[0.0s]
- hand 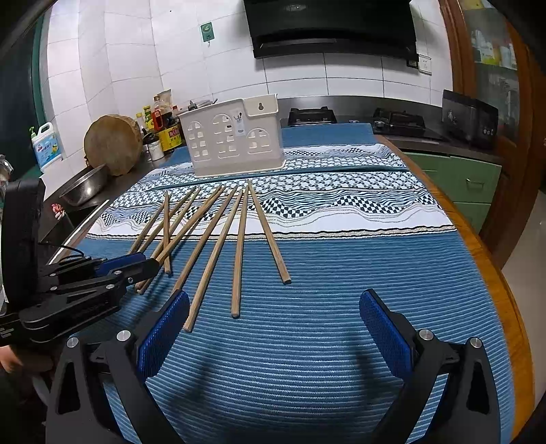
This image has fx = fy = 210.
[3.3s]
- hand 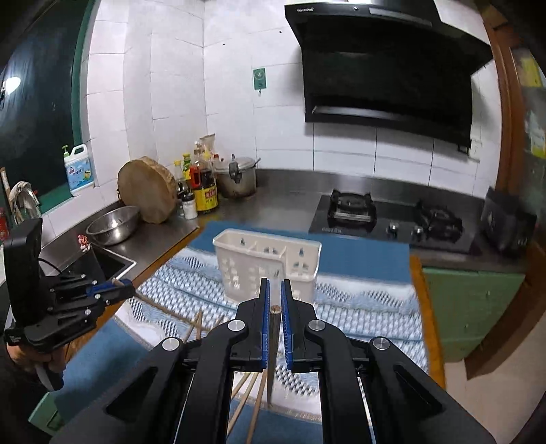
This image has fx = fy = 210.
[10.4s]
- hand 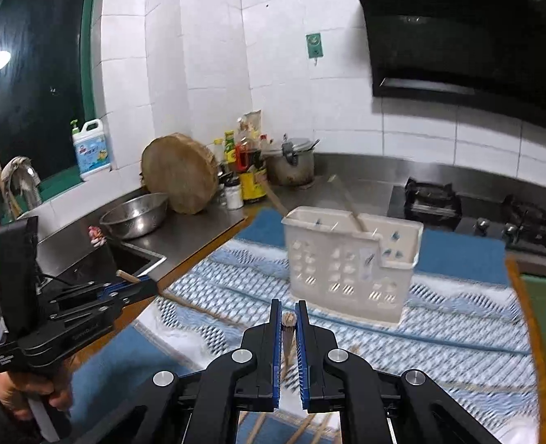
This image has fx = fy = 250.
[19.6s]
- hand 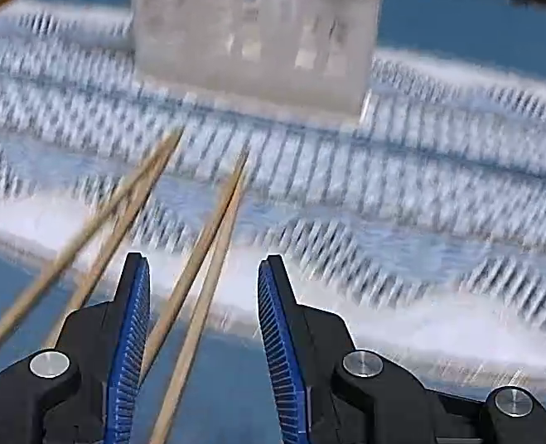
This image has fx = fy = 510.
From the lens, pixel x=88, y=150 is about 344 mm away.
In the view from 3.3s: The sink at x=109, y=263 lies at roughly 596 mm from the camera.
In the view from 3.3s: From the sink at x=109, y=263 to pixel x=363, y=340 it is 816 mm.
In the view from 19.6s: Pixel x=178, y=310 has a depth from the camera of 260 mm.
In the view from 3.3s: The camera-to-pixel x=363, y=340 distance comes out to 322 mm.
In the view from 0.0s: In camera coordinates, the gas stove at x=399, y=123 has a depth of 716 mm.
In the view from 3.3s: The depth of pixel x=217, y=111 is 1089 mm.
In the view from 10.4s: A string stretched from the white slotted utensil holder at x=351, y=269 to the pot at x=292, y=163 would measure 634 mm.
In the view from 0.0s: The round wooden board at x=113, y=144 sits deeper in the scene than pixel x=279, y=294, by 486 mm.
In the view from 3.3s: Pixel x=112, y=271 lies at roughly 553 mm from the camera.
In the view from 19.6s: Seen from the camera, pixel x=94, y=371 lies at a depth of 82 mm.
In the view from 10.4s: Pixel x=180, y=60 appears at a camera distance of 806 mm.
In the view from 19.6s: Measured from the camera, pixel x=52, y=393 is 74 mm away.
